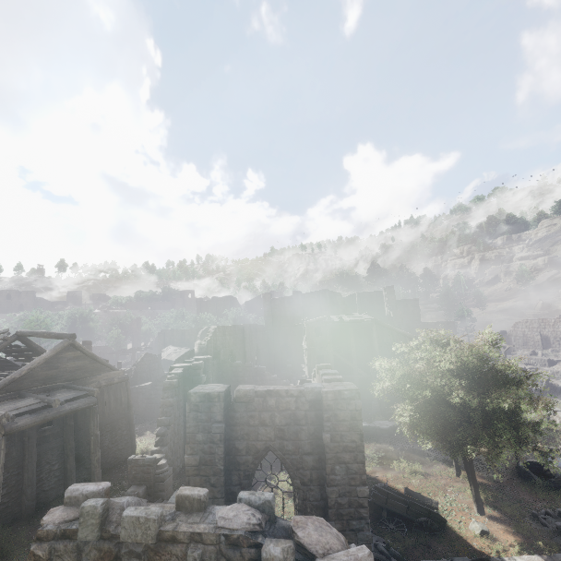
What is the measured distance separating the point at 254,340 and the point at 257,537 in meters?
37.0

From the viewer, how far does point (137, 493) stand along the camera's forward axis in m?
13.5

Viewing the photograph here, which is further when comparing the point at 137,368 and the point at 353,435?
the point at 137,368

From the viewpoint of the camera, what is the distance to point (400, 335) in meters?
31.7

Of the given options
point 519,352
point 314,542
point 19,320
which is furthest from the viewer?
point 19,320

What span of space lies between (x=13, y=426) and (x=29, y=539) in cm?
471

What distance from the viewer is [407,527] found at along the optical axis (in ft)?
42.3

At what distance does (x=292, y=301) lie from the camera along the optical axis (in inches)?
1840

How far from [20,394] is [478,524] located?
22.0 meters

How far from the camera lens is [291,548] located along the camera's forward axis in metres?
3.72

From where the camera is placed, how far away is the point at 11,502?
13556mm

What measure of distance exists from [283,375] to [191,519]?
4036 cm

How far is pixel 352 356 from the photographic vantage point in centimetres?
2954

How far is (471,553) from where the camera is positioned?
11.4 meters

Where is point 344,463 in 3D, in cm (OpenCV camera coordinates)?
(211, 611, 970)

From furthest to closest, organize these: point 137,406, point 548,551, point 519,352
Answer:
point 519,352 → point 137,406 → point 548,551

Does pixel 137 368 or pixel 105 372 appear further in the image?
pixel 137 368

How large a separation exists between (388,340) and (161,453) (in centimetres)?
2412

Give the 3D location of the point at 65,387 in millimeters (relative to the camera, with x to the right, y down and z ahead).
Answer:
(-12195, 6228, 16603)

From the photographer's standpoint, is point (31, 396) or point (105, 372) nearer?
point (31, 396)

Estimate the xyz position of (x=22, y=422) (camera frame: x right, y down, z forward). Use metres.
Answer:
(-11.18, 6.23, 12.63)

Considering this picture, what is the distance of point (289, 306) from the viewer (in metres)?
46.7

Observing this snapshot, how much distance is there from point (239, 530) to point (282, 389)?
21.6 ft
